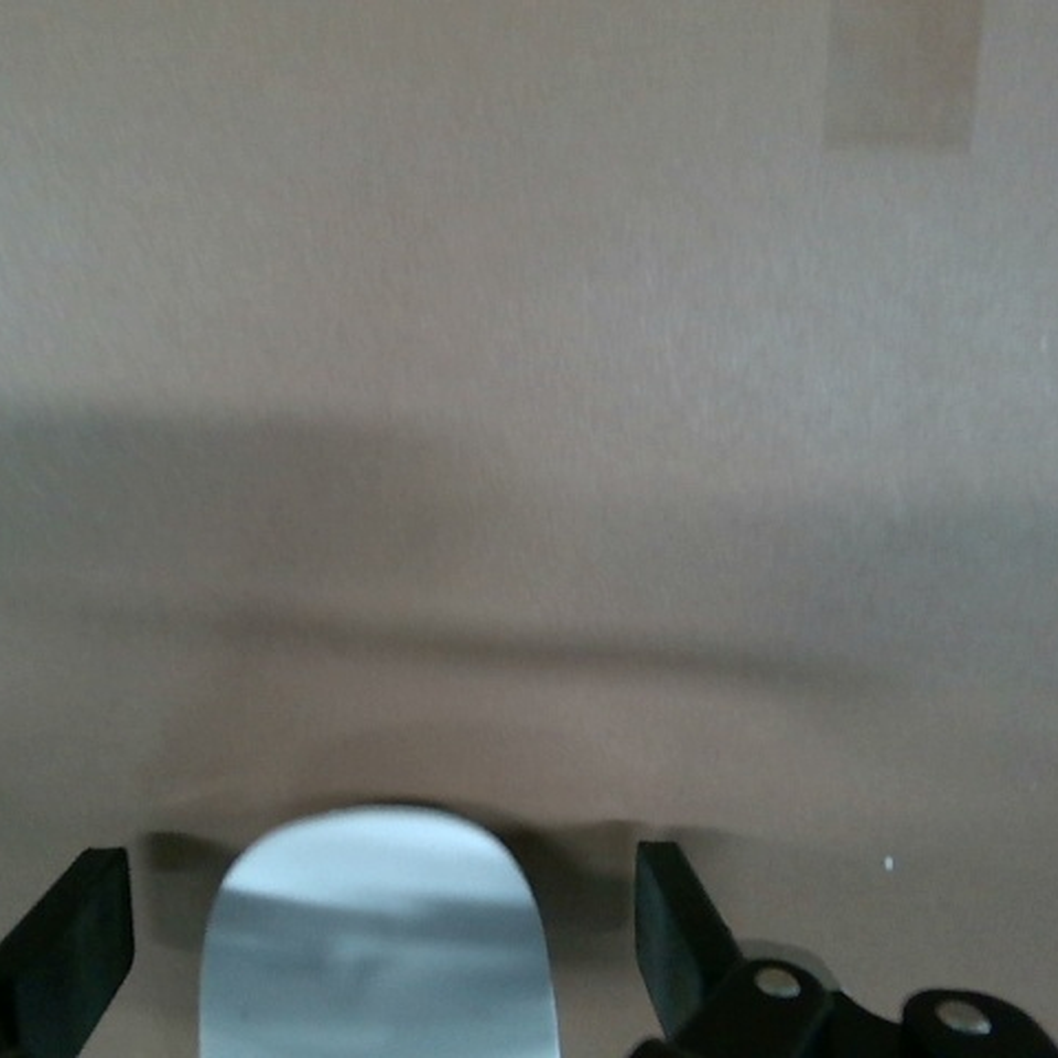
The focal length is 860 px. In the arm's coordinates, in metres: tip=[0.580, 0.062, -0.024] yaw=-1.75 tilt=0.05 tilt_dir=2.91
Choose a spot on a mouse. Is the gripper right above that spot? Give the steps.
Mouse: pixel (382, 937)
Where the gripper would land: (387, 861)
Error right in the picture ≈ 0.001 m
Error up in the picture ≈ -0.004 m
Picture right, in the arm's axes = (cos(yaw), sin(yaw)) = (cos(-1.75), sin(-1.75)) = (-0.178, -0.984)
Picture up, in the arm's axes = (-sin(yaw), cos(yaw)) = (0.984, -0.178)
Move = error right × picture right + error up × picture up = 0.001 × (-0.178, -0.984) + (-0.004) × (0.984, -0.178) = (-0.004, 0.000) m
Target = tip + move = (0.580, 0.062) + (-0.004, 0.000) = (0.576, 0.062) m
Distance to move = √((-0.004)² + 0.000²) = 0.004 m
Lined up (within 0.02 m)? 0.004 < 0.02, so yes
